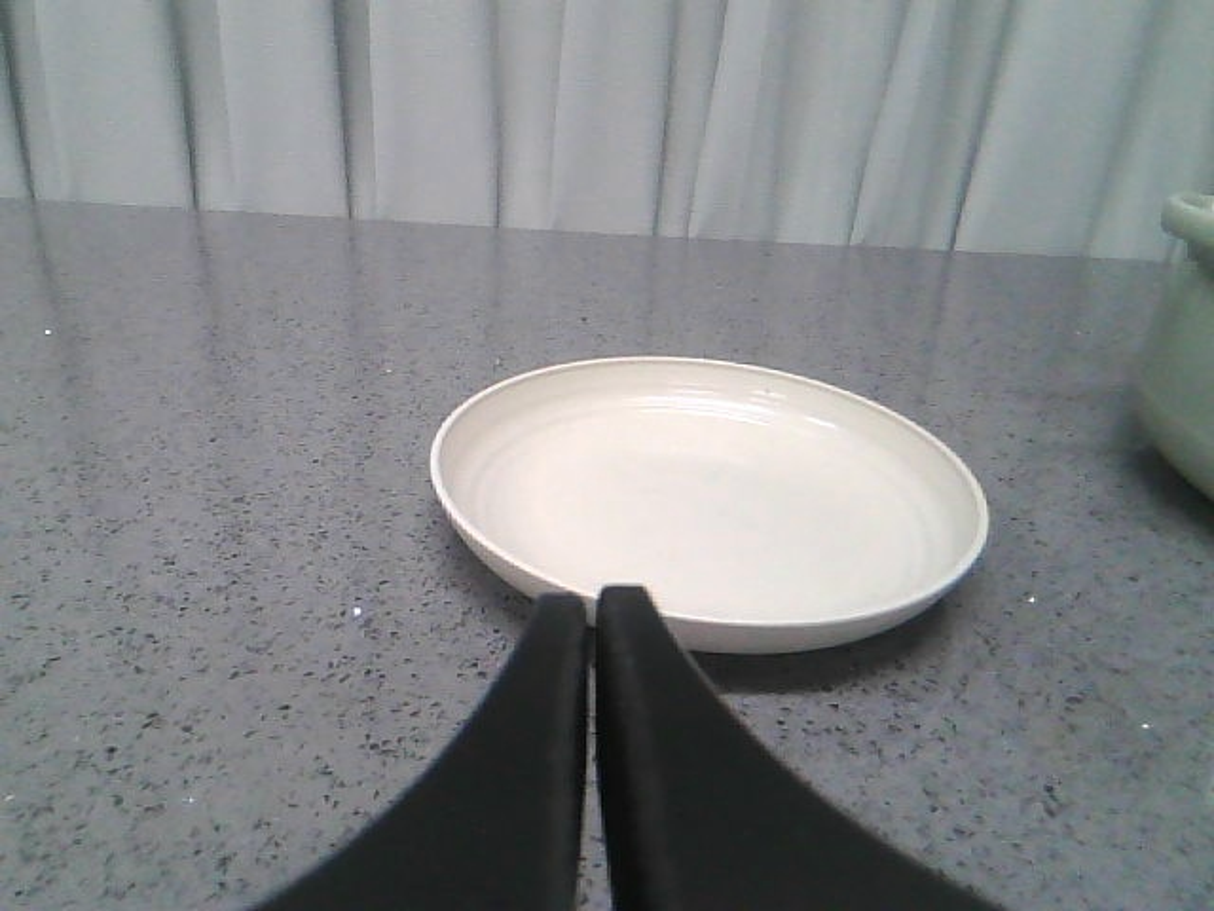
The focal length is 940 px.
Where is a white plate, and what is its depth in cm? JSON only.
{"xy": [786, 517], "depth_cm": 35.0}
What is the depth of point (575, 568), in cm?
31.2
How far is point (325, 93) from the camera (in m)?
0.725
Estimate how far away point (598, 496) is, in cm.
35.6
